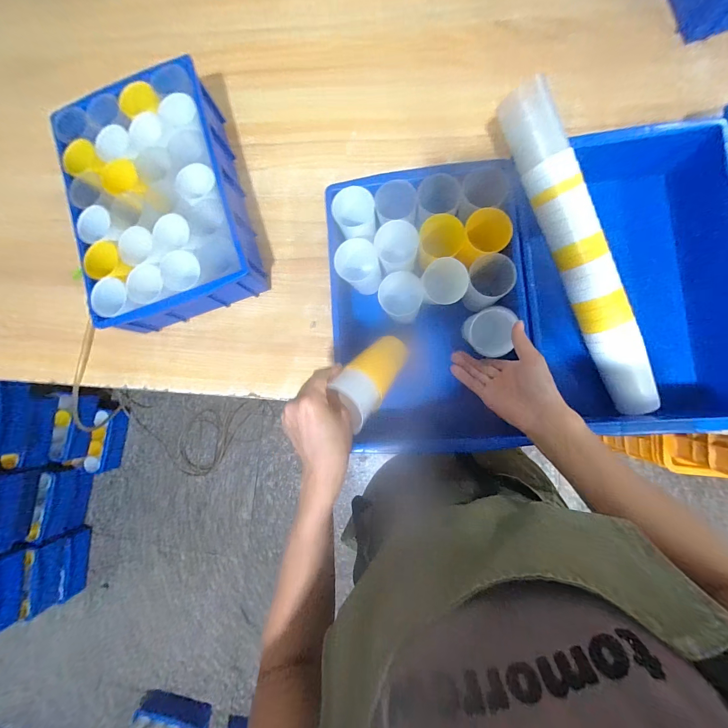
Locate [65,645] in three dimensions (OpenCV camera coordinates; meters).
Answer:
(-1.193, 1.127, 1.294)

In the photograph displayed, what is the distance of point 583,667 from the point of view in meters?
0.181

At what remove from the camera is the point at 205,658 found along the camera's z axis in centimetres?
125.5

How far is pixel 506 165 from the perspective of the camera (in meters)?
0.437

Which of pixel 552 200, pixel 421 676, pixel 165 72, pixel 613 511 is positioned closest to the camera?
pixel 421 676

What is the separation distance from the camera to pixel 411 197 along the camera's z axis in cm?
47.6

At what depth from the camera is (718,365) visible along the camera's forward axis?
17.63 inches

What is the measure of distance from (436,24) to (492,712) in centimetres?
90.0

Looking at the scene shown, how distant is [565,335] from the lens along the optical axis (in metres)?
0.533

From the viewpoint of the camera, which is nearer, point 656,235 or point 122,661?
point 656,235

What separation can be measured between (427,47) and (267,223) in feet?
1.396

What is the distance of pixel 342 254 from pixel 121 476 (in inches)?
58.55

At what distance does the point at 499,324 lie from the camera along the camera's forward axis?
1.440ft

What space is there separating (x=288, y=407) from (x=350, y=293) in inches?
8.50

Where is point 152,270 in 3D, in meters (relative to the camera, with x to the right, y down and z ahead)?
(-0.329, -0.146, 0.503)

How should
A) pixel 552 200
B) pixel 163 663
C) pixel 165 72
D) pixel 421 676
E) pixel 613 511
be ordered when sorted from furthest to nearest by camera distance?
pixel 163 663 > pixel 165 72 > pixel 552 200 > pixel 613 511 > pixel 421 676

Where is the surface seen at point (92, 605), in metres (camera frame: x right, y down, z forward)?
(-1.097, 0.977, 1.308)

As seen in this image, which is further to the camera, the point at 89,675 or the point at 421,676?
the point at 89,675

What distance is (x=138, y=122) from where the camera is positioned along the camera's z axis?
1.723 feet

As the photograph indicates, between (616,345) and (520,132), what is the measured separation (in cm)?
30.9

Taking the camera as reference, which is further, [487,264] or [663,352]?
[663,352]

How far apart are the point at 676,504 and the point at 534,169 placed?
0.406m

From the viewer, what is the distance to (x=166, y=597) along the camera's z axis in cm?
127.9
